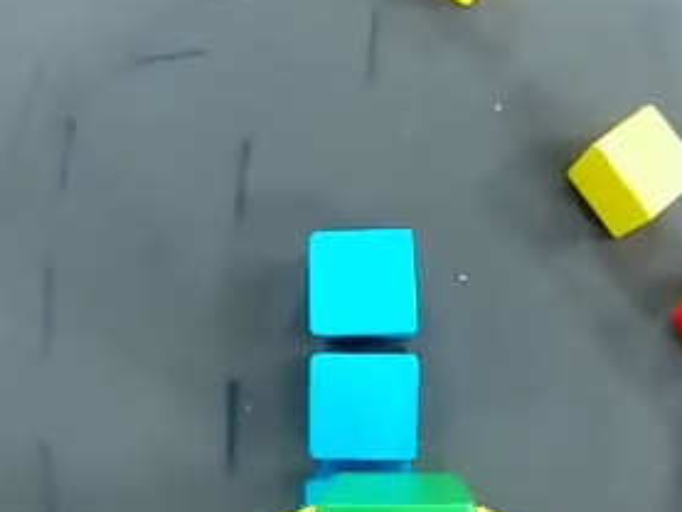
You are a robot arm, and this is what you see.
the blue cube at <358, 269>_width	0.030 meters
